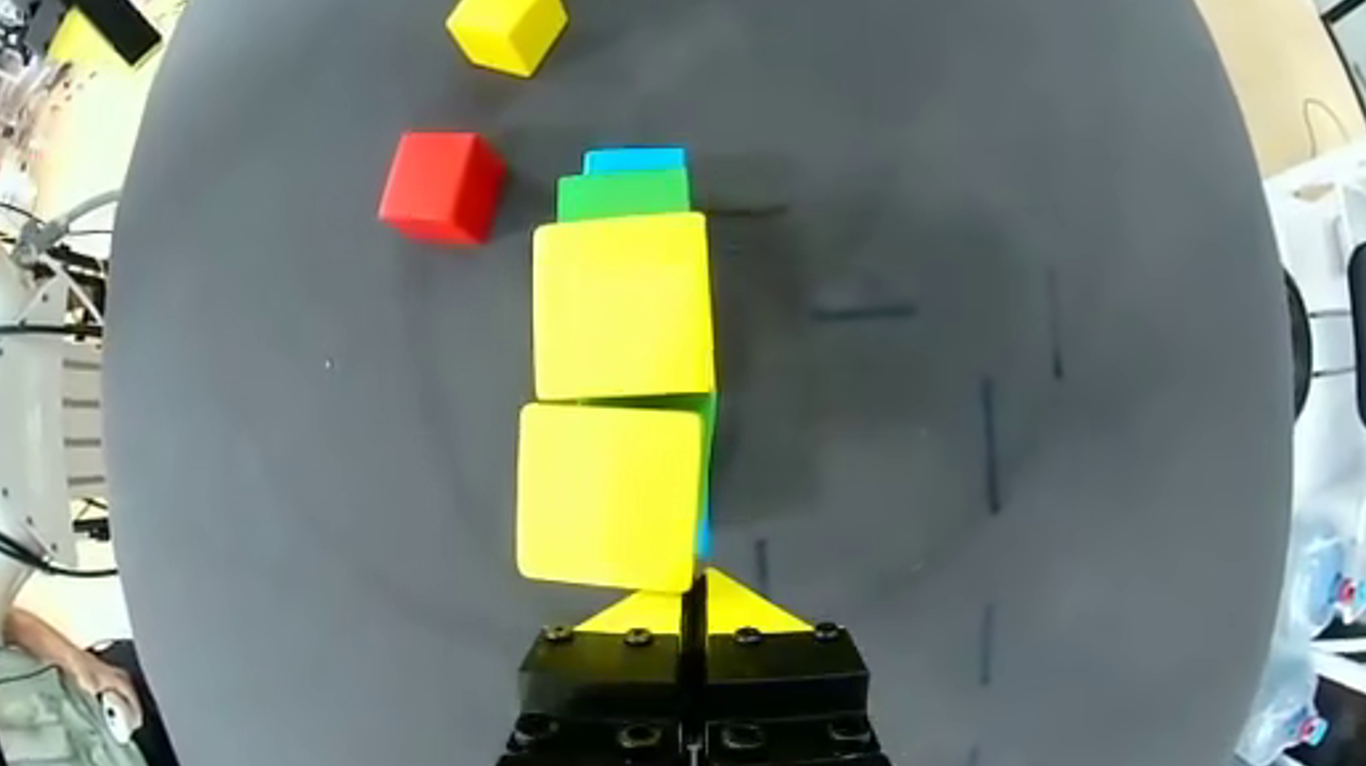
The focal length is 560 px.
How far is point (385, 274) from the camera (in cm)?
18.0
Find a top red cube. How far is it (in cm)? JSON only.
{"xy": [446, 173], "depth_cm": 15.3}
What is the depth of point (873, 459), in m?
0.175
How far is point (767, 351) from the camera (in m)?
0.178
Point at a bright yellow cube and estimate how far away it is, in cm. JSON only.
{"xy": [624, 327], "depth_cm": 9.0}
